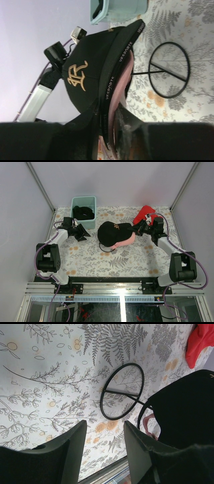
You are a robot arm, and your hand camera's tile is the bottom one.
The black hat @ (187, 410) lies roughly 14.1 cm from the fingertips.
